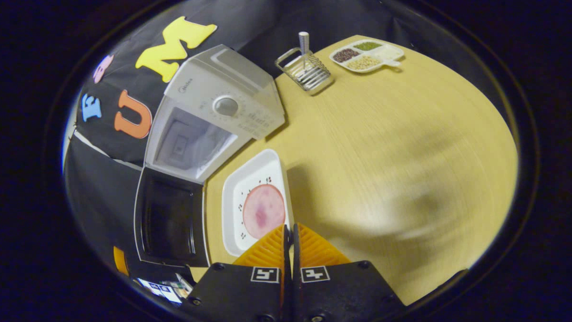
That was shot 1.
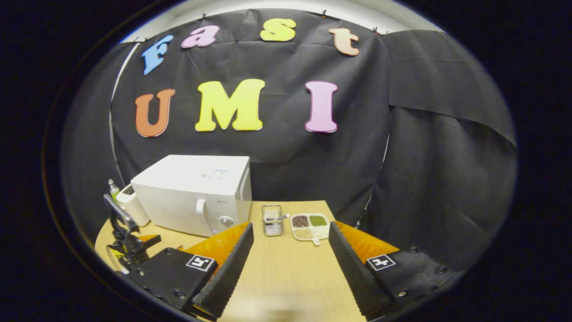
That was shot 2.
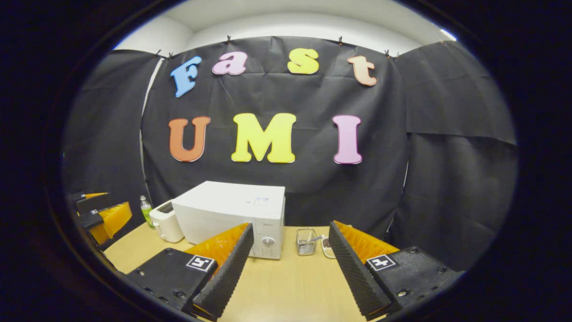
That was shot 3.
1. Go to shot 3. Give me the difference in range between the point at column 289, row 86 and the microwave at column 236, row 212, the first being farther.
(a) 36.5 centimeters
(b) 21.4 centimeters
a
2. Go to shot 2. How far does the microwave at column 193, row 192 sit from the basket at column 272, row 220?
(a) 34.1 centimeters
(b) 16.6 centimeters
a
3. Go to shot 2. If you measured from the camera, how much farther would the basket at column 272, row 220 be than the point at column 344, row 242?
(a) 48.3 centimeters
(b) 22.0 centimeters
a
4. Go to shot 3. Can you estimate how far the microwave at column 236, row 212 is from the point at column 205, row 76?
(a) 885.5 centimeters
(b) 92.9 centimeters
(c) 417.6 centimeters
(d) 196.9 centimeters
b
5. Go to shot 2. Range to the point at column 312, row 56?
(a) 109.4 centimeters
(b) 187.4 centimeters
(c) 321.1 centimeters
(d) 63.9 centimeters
d
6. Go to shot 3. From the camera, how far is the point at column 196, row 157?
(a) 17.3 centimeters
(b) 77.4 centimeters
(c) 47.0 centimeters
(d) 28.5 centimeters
b
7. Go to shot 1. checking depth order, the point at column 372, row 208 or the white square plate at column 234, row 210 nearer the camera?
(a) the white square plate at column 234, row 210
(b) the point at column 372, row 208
b
